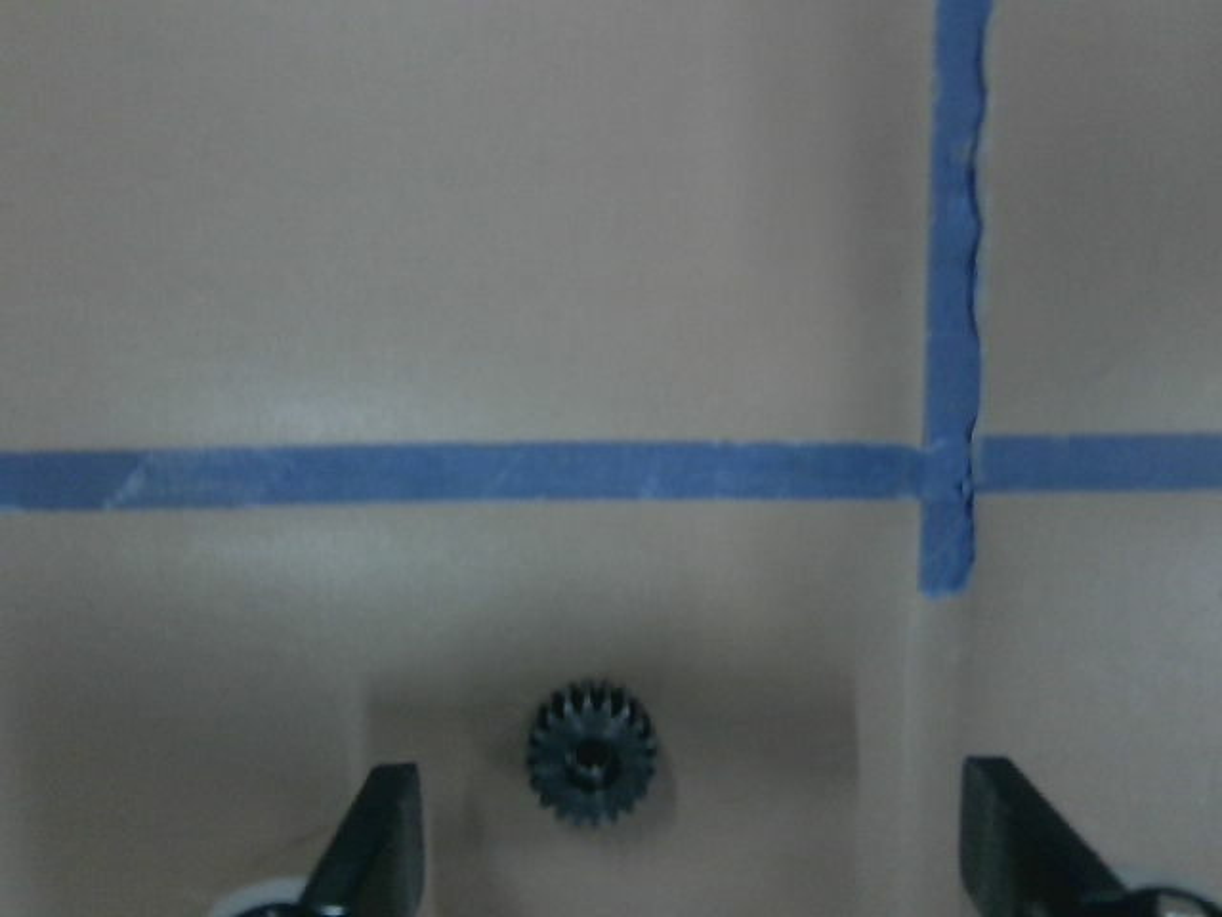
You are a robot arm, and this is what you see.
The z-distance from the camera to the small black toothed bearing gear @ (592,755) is 15 centimeters.
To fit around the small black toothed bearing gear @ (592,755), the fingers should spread 2 centimeters.
